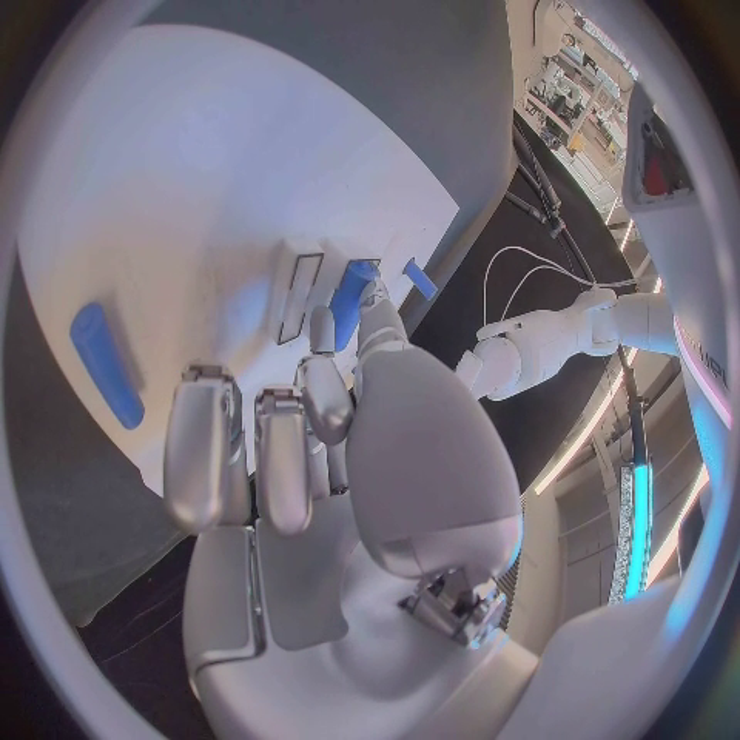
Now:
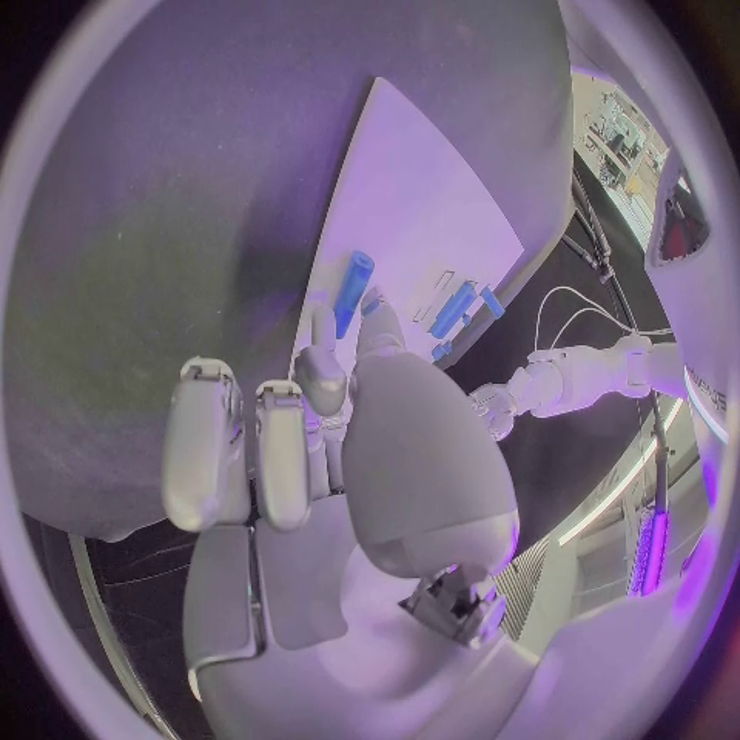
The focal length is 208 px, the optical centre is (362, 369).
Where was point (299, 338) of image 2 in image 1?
[109, 431]
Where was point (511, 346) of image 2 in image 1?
[458, 318]
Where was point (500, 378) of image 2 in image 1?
[451, 354]
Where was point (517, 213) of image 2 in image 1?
[438, 153]
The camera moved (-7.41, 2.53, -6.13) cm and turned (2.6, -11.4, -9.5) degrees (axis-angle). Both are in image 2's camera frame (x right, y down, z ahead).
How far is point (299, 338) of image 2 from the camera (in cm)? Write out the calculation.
Same point in image 1: (109, 431)
Lens distortion: too large to triangulate
Estimated depth ≈ 14.1 cm
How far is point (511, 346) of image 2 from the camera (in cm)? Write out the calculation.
Same point in image 1: (458, 318)
Lens distortion: too large to triangulate
Estimated depth ≈ 66.8 cm
